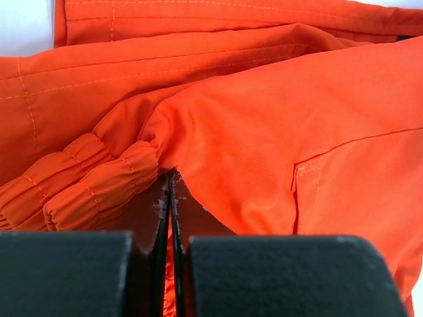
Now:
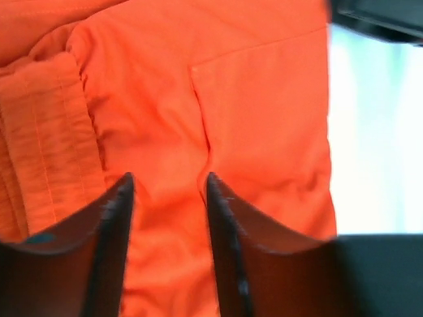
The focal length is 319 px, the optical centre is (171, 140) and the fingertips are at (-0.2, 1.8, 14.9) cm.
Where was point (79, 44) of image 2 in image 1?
[162, 129]
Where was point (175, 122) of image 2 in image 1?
[261, 227]
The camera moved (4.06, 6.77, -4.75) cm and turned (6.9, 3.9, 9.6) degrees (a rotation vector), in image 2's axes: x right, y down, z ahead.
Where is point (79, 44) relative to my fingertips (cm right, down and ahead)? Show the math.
In image 1: (162, 129)
Lens distortion: small
Corrected for the turn = (162, 129) rotated by (-6.9, -3.9, -9.6) degrees = (142, 171)
Disparity in y = 171 - 44 = 127 px
Pixels from centre = 171 - 140 = 31 px
Depth = (focal length · move down - pixels from centre · move ahead) / disparity = (319 · 6.77 - 31 · (-4.75)) / 127 = (2159.63 - (-147.25)) / 127 = 2306.88 / 127 = 18.2 cm
Right of the camera = (x - centre x) · depth / focal length = (79 - 171) · 18.2 / 319 = -5.2 cm
Down from the camera = (y - centre y) · depth / focal length = (44 - 140) · 18.2 / 319 = -5.5 cm
Offset = (right, down, depth) - fingertips = (-5.2, -5.5, 18.2) - (-0.2, 1.8, 14.9) = (-5.0, -7.3, 3.3) cm
Between the fingers? no
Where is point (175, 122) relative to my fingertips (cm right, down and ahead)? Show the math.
In image 1: (261, 227)
Lens distortion: small
Corrected for the turn = (261, 227) rotated by (-6.9, -3.9, -9.6) degrees = (258, 253)
Disparity in y = 253 - 122 = 131 px
Pixels from centre = 253 - 140 = 113 px
Depth = (focal length · move down - pixels from centre · move ahead) / disparity = (319 · 6.77 - 113 · (-4.75)) / 131 = (2159.63 - (-536.75)) / 131 = 2696.38 / 131 = 20.6 cm
Right of the camera = (x - centre x) · depth / focal length = (175 - 171) · 20.6 / 319 = 0.3 cm
Down from the camera = (y - centre y) · depth / focal length = (122 - 140) · 20.6 / 319 = -1.2 cm
Offset = (right, down, depth) - fingertips = (0.3, -1.2, 20.6) - (-0.2, 1.8, 14.9) = (0.5, -3.0, 5.7) cm
Between the fingers? no
